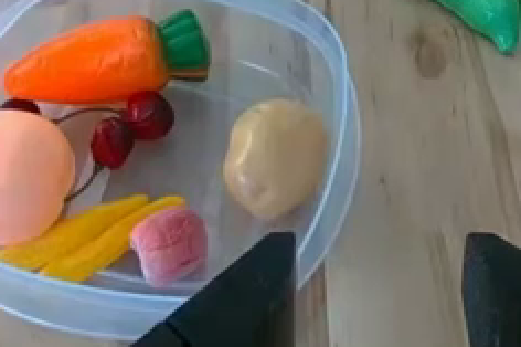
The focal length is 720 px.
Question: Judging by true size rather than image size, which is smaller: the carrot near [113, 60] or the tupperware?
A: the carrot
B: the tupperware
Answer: A

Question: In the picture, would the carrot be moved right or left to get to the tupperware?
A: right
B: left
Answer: A

